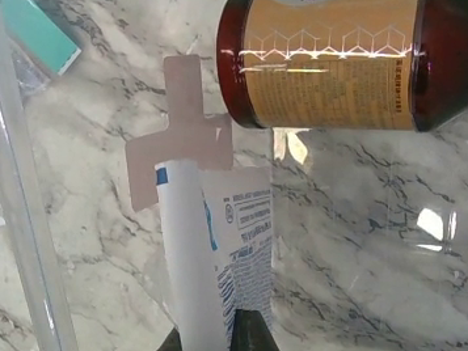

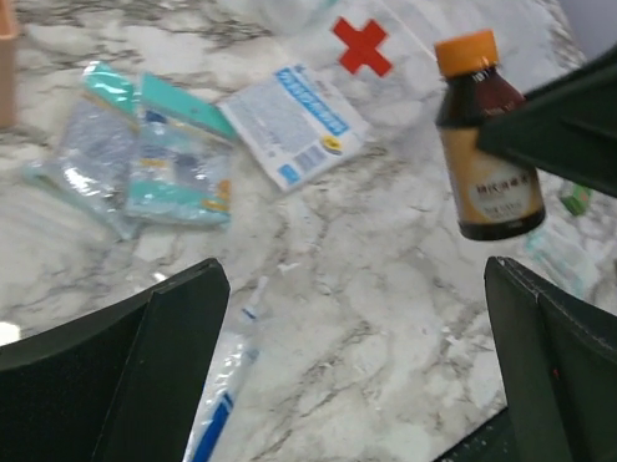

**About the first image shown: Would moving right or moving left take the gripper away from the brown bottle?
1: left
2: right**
1: left

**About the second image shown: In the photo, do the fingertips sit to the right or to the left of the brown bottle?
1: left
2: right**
1: left

